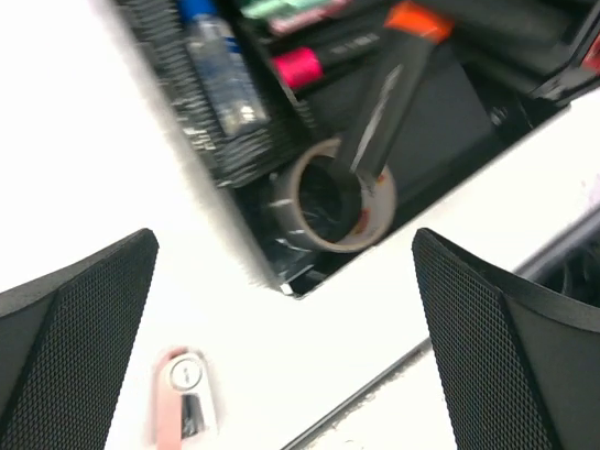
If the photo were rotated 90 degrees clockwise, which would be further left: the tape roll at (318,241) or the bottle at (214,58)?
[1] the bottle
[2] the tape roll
[2] the tape roll
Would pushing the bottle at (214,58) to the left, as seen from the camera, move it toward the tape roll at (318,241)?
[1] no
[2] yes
[1] no
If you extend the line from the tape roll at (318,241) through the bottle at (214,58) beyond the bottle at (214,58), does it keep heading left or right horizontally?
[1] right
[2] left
[2] left
